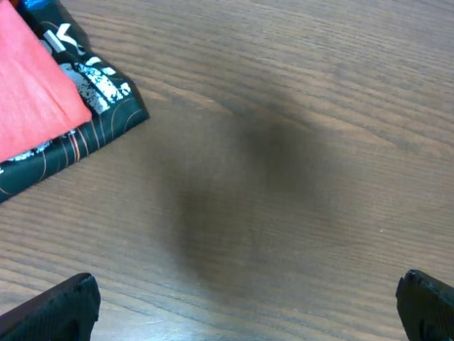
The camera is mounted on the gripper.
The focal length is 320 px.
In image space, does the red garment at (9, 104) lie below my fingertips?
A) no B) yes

A

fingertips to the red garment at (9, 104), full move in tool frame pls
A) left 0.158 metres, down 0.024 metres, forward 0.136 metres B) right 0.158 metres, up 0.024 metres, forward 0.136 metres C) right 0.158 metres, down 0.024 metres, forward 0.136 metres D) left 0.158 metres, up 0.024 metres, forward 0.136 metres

D

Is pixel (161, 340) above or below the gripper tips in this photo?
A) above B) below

B

